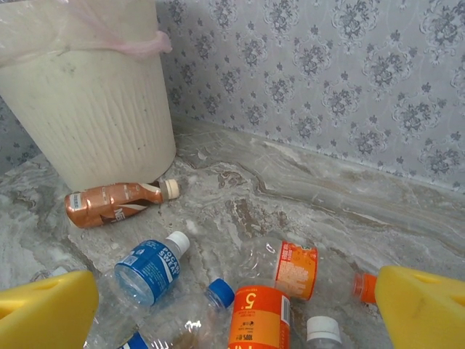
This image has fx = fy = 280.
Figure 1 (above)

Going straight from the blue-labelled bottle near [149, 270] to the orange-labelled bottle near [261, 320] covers 12.9 cm.
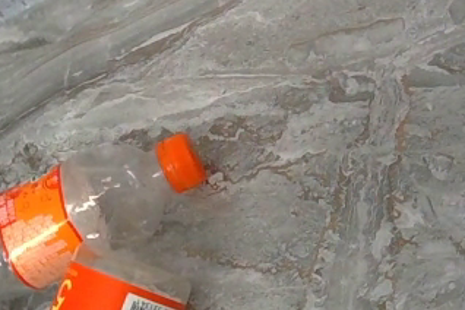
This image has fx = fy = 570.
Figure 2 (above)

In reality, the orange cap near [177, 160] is 2.1 cm wide.
